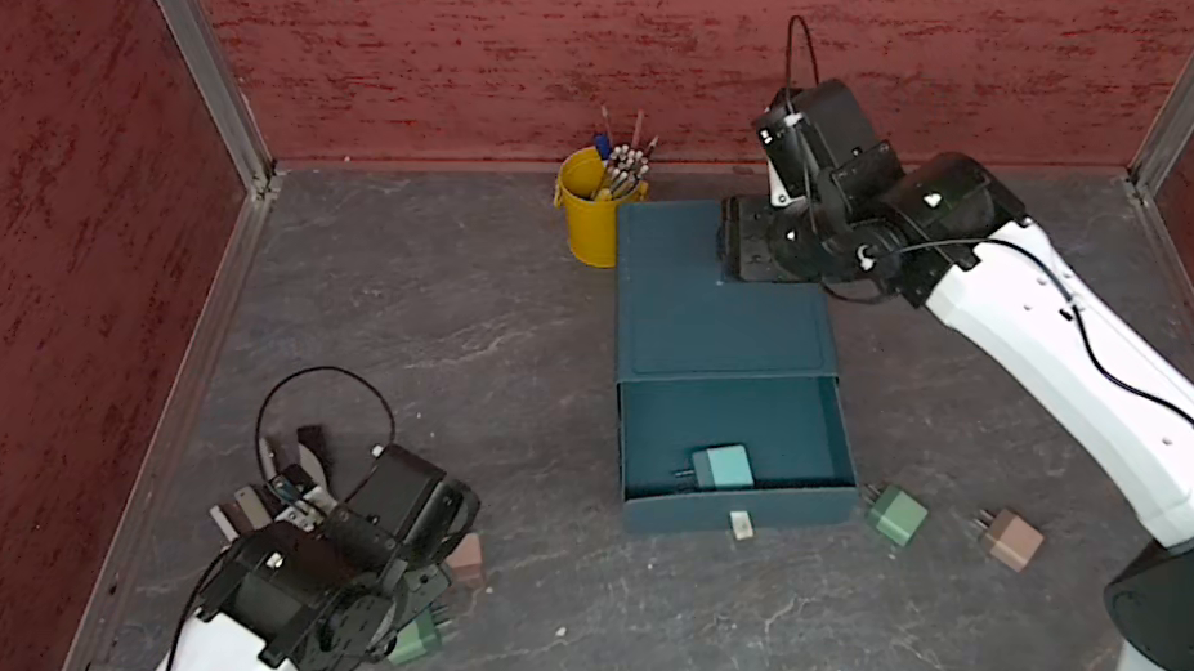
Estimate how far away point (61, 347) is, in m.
0.86
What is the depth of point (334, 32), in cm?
111.2
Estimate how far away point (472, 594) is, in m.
0.87
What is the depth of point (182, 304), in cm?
109.7
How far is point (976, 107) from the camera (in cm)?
119.7
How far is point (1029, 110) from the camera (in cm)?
119.4
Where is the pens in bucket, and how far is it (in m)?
(629, 165), 1.004 m
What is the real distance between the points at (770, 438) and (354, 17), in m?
0.69
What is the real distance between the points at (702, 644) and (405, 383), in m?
0.42
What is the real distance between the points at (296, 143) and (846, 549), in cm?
86.7
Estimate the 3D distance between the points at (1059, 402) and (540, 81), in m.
0.81
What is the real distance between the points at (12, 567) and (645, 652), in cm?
55.7
